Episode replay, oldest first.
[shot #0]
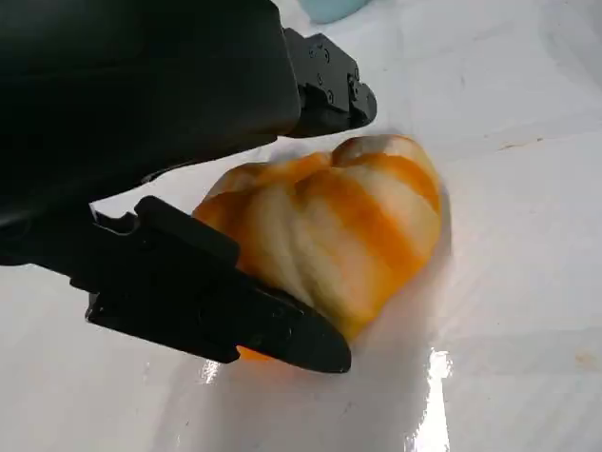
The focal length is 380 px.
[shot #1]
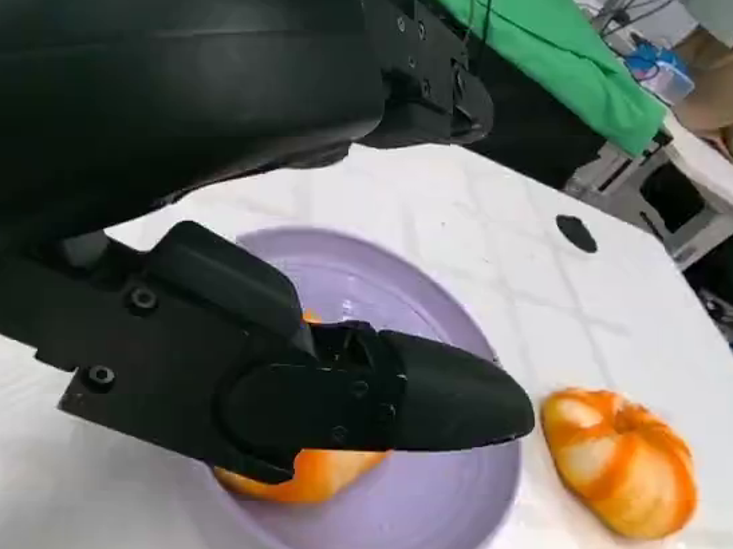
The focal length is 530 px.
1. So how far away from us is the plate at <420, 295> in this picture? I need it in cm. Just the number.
34.9
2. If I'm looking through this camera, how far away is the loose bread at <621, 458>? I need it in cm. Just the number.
30.9
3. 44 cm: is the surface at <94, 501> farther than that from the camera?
no
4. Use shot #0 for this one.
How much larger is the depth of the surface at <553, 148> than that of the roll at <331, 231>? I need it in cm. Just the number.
2.0
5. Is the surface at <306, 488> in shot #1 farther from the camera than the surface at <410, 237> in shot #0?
yes
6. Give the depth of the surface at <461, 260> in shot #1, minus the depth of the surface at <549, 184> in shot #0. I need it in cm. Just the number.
31.3
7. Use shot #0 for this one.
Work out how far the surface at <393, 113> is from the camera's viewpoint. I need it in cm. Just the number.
20.0
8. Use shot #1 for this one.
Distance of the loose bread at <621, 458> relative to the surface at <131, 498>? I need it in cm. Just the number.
26.5
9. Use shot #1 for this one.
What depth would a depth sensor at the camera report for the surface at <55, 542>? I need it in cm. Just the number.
19.3
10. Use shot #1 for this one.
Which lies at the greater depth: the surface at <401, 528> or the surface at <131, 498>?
surface at <401, 528>
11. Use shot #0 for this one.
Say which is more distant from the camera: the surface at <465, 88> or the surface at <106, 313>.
surface at <465, 88>
